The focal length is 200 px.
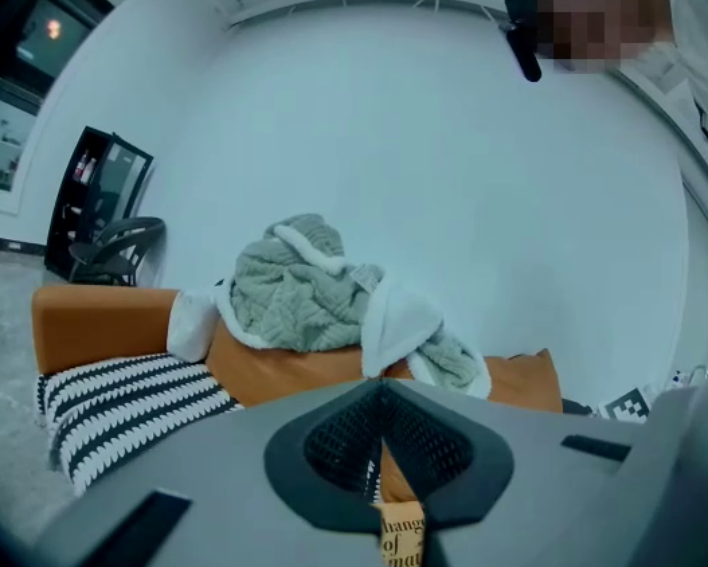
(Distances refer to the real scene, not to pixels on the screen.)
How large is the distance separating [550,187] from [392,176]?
0.59m

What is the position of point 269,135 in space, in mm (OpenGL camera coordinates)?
(-404, 674, -776)

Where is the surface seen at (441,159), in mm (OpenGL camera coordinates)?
(297, 436, -595)

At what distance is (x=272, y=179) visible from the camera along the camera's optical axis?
2.472ft

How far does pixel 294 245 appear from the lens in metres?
0.46

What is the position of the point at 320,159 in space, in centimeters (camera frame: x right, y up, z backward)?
(-13.7, 47.6, -70.4)

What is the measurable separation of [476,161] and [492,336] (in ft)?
1.97

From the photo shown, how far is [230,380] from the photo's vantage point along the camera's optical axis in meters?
0.47

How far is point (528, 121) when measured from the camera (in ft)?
1.66

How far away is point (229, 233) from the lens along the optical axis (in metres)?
0.80

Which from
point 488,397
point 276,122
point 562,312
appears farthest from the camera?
point 276,122

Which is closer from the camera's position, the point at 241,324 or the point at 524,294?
the point at 241,324

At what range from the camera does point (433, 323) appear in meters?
0.43

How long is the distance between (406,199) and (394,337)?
0.46 meters

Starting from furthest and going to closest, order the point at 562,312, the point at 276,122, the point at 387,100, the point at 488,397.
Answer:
the point at 276,122, the point at 387,100, the point at 562,312, the point at 488,397

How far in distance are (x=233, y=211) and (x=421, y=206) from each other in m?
0.77

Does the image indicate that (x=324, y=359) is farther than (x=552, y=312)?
No

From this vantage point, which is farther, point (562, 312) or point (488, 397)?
point (562, 312)

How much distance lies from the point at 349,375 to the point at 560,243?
0.79 m

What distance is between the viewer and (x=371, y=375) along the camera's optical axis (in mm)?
360

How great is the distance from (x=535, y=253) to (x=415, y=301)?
0.49 m

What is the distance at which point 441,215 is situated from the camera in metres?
0.59

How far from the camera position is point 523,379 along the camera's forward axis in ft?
1.25
